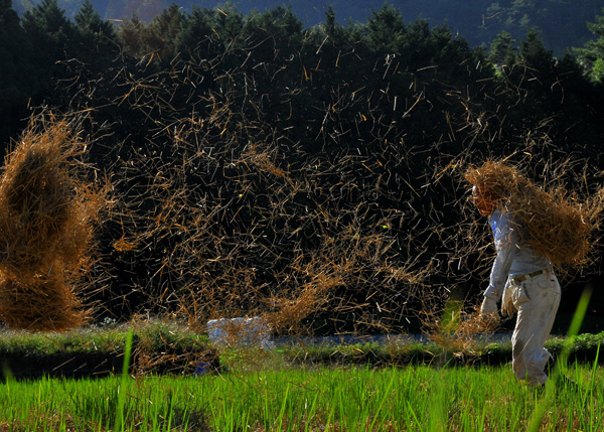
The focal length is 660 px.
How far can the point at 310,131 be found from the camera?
2078cm

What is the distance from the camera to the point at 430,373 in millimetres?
7227

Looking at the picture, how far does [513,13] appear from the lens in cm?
3884

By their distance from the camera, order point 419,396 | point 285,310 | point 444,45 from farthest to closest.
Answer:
point 444,45
point 285,310
point 419,396

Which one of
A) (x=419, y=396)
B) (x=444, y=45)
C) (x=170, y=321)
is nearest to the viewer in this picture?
(x=419, y=396)

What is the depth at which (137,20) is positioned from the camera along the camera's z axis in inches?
1227

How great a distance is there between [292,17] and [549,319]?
806 inches

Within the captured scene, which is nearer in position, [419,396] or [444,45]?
[419,396]

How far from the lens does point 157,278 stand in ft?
60.0

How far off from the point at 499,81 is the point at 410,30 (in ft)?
15.6

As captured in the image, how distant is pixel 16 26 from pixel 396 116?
43.2ft

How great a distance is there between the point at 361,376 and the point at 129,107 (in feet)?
49.7

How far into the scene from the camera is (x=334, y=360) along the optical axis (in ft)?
38.5

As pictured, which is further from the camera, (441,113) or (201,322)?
(441,113)

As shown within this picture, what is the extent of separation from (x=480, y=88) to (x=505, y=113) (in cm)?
236

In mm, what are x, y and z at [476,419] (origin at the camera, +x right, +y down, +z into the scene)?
(1228, 1430, 4625)

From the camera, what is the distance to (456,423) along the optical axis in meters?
4.92

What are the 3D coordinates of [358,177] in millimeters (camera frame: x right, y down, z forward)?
(1718, -1156, 19875)

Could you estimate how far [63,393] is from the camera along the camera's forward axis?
6059 mm

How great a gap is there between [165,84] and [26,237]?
58.5 ft

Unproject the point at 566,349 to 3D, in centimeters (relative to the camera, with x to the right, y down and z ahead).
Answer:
(84, 42, 208)

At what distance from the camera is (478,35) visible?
4194cm

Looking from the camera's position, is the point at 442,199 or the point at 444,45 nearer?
the point at 442,199
